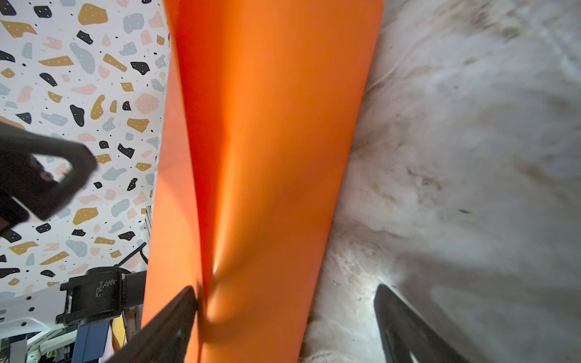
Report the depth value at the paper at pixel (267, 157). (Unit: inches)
~3.5 inches
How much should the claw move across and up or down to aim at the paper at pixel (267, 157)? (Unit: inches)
left by 0.4 inches, then up by 2.2 inches
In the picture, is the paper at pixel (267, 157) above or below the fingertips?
above
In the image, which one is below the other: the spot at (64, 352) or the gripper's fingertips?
the spot at (64, 352)
